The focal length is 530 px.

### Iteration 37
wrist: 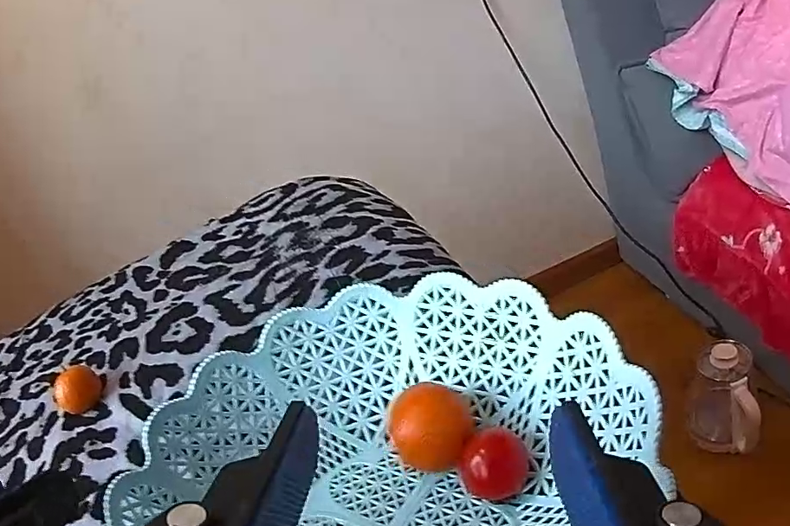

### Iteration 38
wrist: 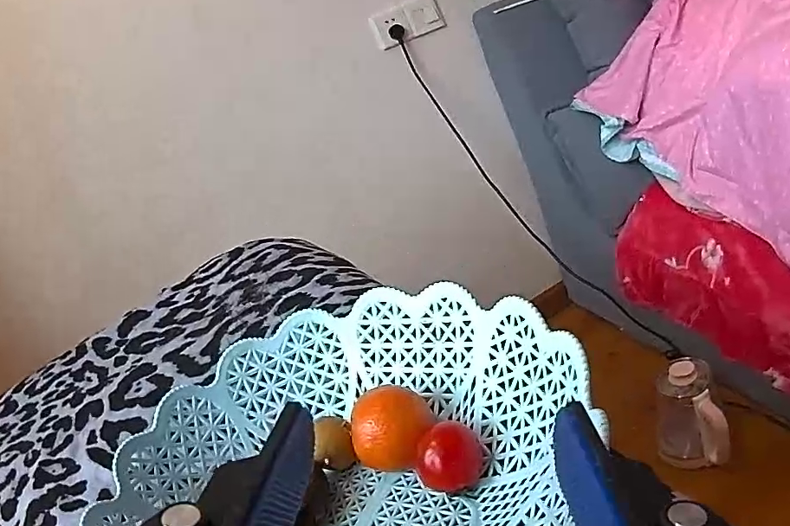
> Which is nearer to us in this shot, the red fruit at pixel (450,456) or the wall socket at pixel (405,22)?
the red fruit
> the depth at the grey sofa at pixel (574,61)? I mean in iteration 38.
around 120.5 centimetres
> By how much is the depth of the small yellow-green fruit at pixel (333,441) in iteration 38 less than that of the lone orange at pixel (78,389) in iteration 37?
9.7 centimetres
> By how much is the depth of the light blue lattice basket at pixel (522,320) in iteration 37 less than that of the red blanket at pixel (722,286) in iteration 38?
66.8 centimetres
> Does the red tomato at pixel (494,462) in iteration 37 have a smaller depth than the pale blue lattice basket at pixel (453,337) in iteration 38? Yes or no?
yes
